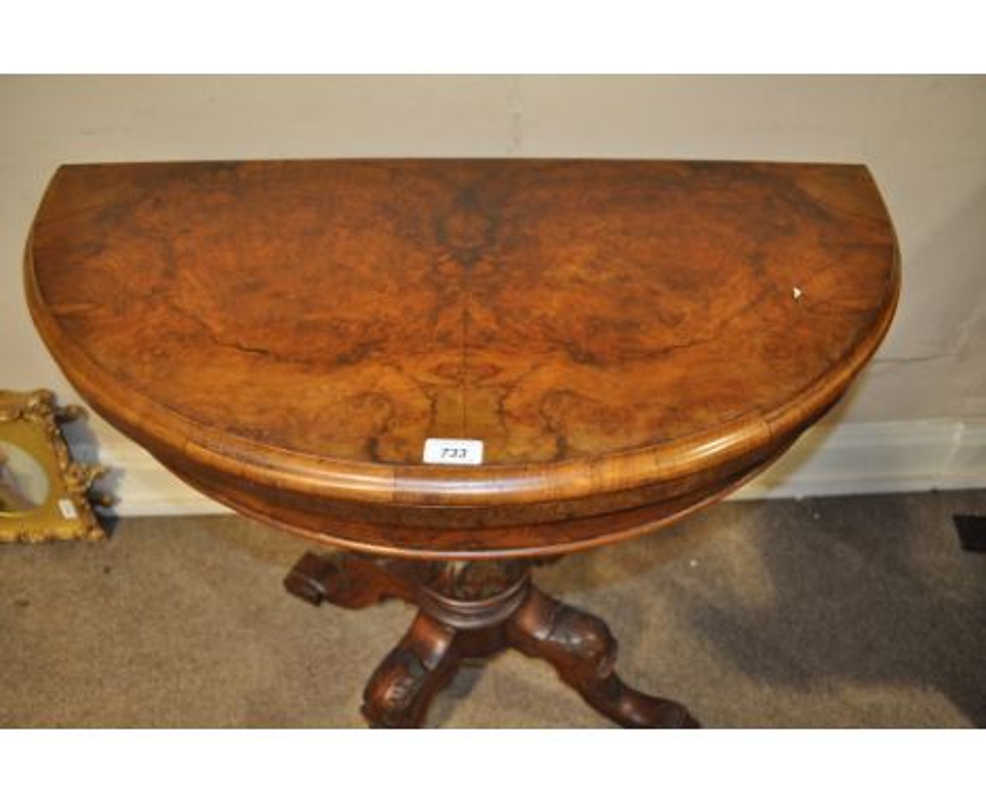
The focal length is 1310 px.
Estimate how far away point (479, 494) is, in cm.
121.1
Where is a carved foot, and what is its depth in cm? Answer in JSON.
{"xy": [586, 662], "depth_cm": 178.4}
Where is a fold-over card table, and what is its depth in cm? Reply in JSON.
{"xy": [462, 363], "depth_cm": 130.7}
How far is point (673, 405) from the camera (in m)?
1.26
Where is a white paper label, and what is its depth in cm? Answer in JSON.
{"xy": [454, 452], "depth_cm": 122.6}
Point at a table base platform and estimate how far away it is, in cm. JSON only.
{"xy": [475, 633], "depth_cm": 178.2}
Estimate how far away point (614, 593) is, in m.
2.04
